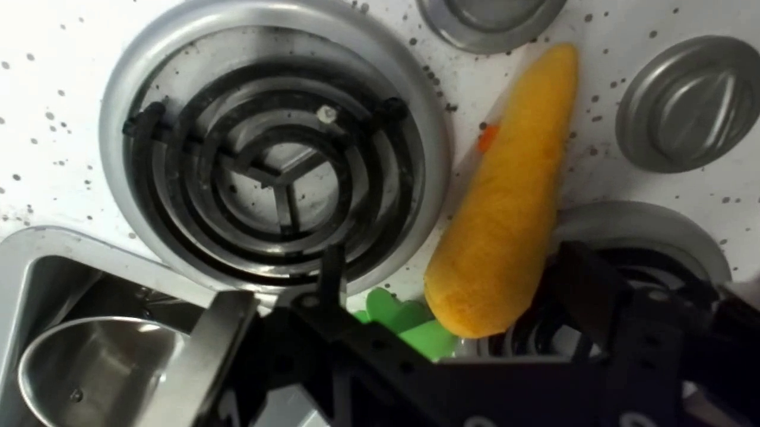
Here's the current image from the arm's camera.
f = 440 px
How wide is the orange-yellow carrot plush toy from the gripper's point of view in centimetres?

3.3 cm

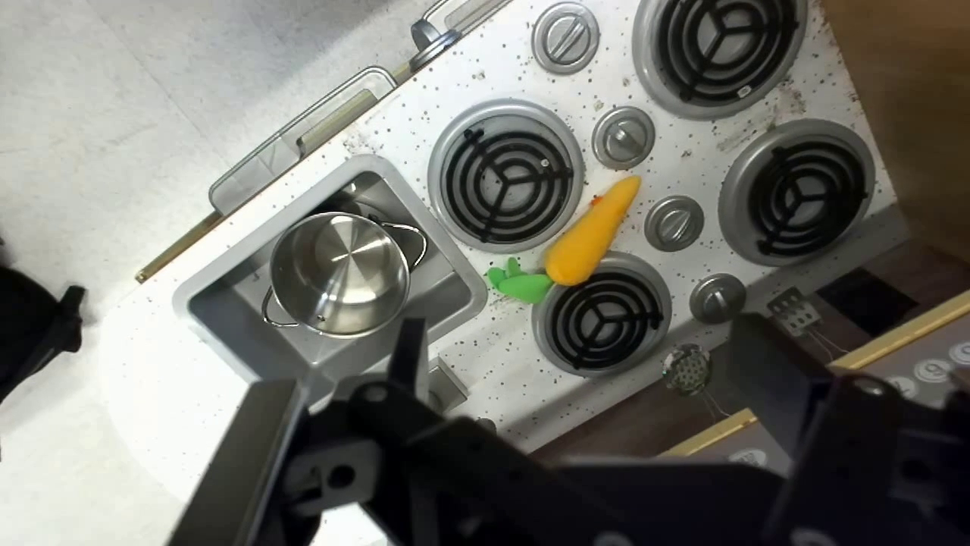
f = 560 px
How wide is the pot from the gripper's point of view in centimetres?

12.8 cm

